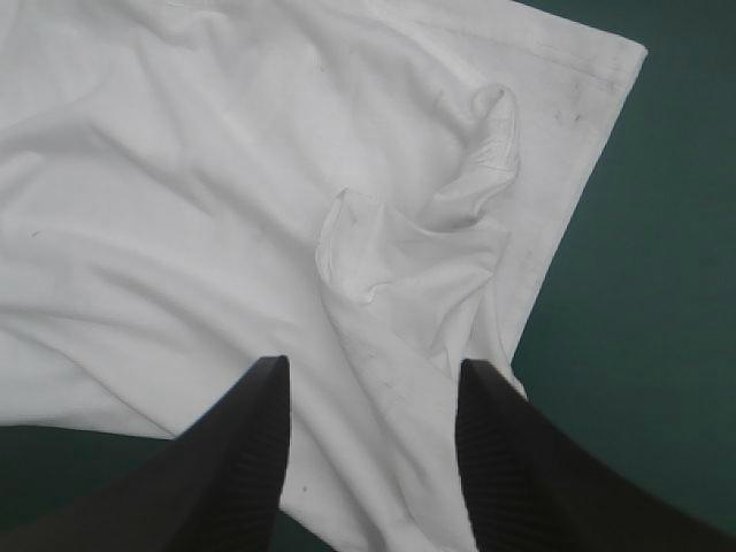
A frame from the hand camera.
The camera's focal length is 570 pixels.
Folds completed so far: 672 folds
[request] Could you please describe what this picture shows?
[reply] A crumpled piece of white fabric lies on a dark green surface, with two black gripper fingers reaching in from the bottom edge.
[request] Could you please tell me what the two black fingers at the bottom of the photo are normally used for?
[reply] They are used for grasping and holding objects.
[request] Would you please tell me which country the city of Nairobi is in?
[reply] Kenya
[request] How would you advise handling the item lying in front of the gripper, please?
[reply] Pinch it gently by an edge or raised fold and lift slowly so that it doesn't snag or bunch up further.
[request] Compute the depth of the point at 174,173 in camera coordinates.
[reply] Close to 12.9 in.
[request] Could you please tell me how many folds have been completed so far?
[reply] 672 folds
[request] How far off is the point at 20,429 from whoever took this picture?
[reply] Roughly 13.4 in.
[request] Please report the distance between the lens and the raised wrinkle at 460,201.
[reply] Looks like 10.7 in.
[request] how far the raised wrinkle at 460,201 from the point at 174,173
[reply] ~6.6 in
